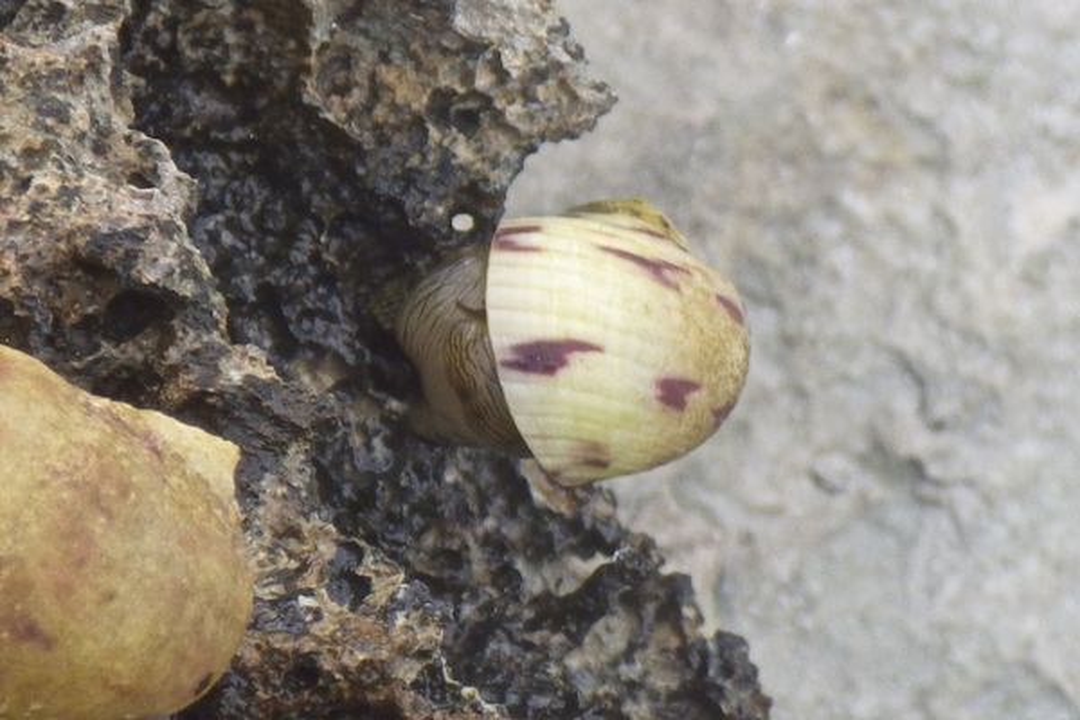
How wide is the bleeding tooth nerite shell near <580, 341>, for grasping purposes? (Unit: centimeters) 2.1 centimetres
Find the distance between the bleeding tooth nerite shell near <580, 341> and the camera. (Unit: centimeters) 20.4 centimetres
